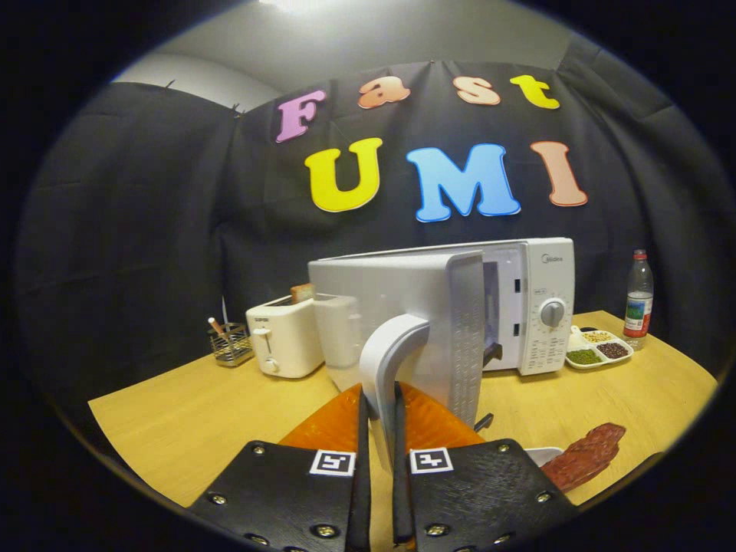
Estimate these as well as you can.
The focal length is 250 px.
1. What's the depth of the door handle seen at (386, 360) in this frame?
~109 millimetres
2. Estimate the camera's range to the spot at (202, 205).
~892 millimetres
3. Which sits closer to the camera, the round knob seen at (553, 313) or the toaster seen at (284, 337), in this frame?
the round knob
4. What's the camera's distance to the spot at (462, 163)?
~724 millimetres
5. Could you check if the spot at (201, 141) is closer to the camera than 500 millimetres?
no
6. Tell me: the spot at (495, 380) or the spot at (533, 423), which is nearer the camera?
the spot at (533, 423)
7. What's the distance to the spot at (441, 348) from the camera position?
~121 millimetres
